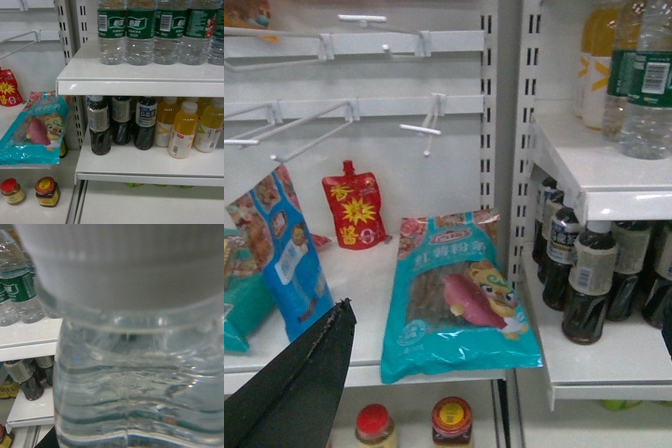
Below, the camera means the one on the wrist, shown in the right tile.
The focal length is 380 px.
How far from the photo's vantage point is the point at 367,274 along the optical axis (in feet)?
2.223

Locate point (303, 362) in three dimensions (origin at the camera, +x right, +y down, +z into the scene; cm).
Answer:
(-2.9, 2.7, 7.6)

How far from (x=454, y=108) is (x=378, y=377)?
1.466 ft

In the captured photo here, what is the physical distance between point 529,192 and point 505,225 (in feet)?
0.347

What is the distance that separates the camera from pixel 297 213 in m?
0.542

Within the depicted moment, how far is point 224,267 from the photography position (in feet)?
1.901

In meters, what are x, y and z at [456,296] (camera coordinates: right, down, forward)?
(0.013, 0.104, 0.537)

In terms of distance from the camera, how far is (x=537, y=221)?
74.3 centimetres

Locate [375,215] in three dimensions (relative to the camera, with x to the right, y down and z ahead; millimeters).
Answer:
(-138, -17, 735)

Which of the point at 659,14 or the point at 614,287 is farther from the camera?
the point at 614,287

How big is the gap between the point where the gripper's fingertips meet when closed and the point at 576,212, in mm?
320

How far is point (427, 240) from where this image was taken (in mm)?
714

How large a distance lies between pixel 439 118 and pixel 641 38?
0.366 meters

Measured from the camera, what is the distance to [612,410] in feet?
2.427

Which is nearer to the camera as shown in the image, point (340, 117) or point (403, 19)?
point (403, 19)

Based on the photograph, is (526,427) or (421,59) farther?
(526,427)

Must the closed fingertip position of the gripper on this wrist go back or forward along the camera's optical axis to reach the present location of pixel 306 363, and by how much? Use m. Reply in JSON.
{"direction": "back", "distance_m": 0.023}

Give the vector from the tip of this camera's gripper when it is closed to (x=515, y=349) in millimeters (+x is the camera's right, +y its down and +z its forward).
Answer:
(69, 132, 364)

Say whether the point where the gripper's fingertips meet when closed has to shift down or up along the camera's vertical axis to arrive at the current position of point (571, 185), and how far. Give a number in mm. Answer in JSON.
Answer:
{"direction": "up", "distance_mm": 68}

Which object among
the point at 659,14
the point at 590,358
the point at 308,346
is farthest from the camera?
the point at 590,358

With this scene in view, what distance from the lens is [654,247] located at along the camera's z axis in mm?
566

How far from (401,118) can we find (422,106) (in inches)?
2.05

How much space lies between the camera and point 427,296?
0.563m

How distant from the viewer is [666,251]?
53.9 cm

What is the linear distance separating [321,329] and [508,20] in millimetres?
669

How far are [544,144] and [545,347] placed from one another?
314mm

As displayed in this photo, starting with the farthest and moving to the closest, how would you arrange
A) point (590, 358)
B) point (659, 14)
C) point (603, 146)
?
point (590, 358)
point (603, 146)
point (659, 14)
